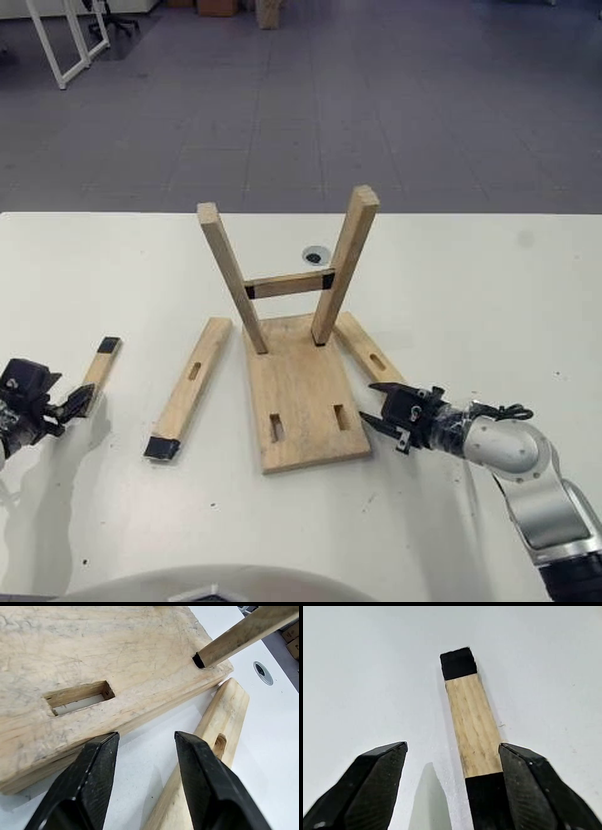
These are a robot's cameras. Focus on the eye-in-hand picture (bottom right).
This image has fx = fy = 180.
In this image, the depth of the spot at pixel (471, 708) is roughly 11.6 cm.
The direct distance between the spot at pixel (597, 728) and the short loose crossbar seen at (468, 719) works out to 7.9 cm.
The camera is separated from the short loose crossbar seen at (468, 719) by 11.3 cm.
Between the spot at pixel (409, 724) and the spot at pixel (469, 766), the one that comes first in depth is the spot at pixel (469, 766).
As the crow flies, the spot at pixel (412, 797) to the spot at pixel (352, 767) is 5.0 cm.
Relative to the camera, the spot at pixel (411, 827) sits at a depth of 9.3 cm.
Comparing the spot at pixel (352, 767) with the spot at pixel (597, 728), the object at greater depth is the spot at pixel (597, 728).
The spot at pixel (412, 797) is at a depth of 10.4 cm.
